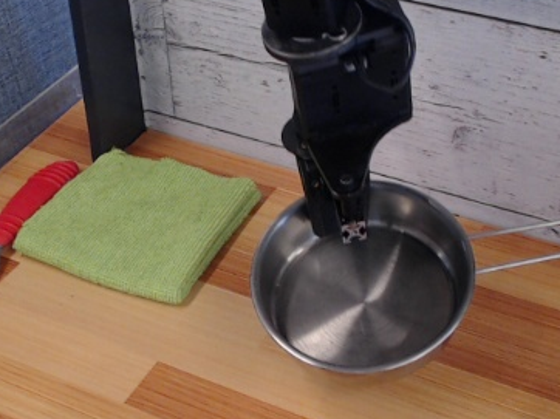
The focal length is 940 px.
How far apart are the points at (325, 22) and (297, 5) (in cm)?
1.2
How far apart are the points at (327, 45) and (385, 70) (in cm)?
3.2
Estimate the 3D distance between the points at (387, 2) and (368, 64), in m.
0.025
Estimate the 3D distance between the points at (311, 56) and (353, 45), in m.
0.018
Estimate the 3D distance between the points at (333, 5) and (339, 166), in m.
0.063
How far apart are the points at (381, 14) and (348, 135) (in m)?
0.050
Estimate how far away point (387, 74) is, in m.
0.378
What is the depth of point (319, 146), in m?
0.390
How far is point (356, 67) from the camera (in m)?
0.372
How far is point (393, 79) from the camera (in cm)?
38.0
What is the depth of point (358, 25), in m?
0.363
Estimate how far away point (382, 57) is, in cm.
37.1
